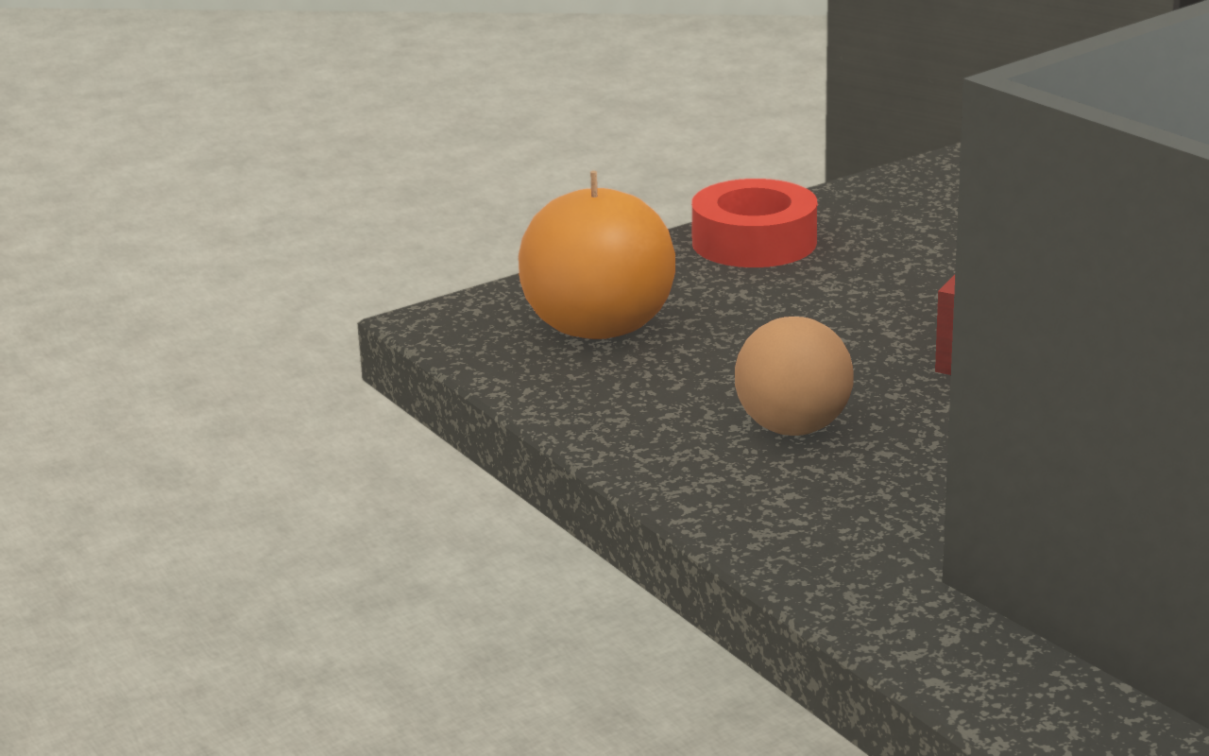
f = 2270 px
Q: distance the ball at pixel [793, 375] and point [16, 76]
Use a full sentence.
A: The direct distance between the ball at pixel [793, 375] and point [16, 76] works out to 332.3 cm.
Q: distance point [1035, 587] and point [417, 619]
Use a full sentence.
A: The direct distance between point [1035, 587] and point [417, 619] works out to 165.6 cm.
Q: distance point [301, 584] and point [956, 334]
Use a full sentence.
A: The direct distance between point [301, 584] and point [956, 334] works out to 175.6 cm.
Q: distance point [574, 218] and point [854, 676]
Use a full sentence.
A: The direct distance between point [574, 218] and point [854, 676] works out to 25.3 cm.
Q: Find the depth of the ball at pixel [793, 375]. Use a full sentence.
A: From the lens, the ball at pixel [793, 375] is about 79.6 cm away.
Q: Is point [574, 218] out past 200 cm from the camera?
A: No
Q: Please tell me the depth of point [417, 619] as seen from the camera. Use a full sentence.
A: Point [417, 619] appears at a camera distance of 230.9 cm.
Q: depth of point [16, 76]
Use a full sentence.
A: The z-distance from the camera to point [16, 76] is 389.6 cm.
